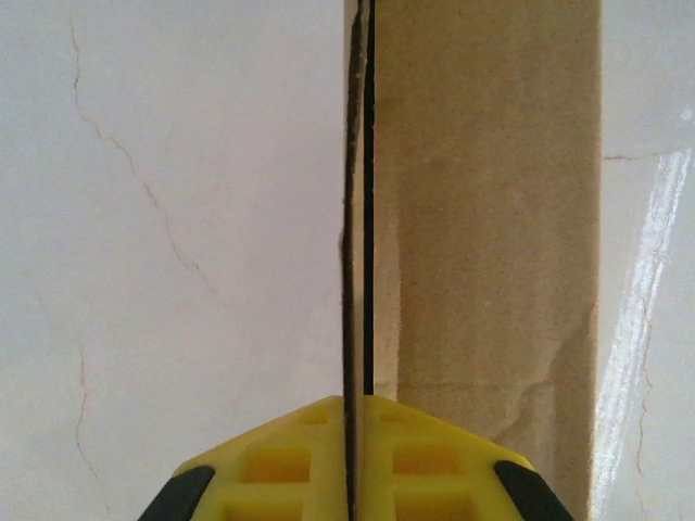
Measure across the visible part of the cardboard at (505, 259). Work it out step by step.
Real size ≈ 12.1 cm
Edge pixels: (376, 259), (596, 259)
Size in pixels = 596 - 376 = 220 px
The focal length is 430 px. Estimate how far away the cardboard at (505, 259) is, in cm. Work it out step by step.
Depth = focal length × real size / size in pixels = 430 × 12.1 / 220 = 23.6 cm
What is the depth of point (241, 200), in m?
0.275
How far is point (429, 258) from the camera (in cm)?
23.8
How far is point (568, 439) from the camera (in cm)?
23.5
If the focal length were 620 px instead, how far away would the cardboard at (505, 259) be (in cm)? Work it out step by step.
Depth = focal length × real size / size in pixels = 620 × 12.1 / 220 = 34.1 cm
